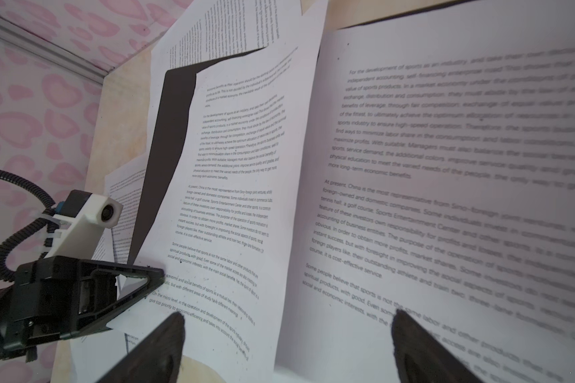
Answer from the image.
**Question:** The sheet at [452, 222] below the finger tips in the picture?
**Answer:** No.

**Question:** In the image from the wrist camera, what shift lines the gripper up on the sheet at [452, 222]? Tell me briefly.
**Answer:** The offset is 9.8 cm right and 1.6 cm up.

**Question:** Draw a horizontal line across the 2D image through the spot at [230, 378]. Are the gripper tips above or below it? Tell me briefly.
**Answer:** In the 2D image, the gripper tips are above the spot at [230, 378].

